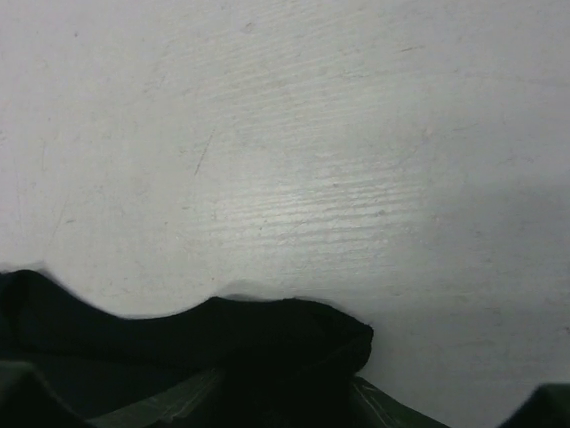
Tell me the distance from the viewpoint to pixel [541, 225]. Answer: I'd estimate 12.0 cm.
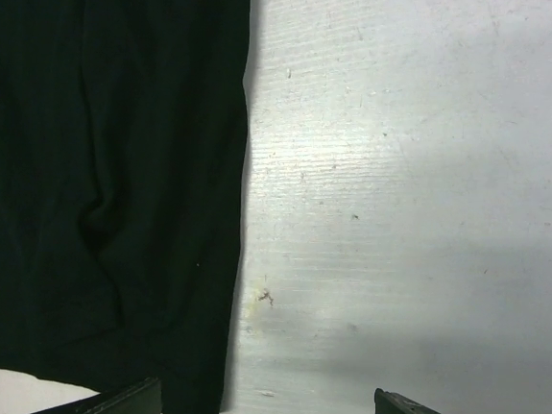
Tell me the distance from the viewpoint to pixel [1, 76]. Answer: I'd estimate 23.1 cm.
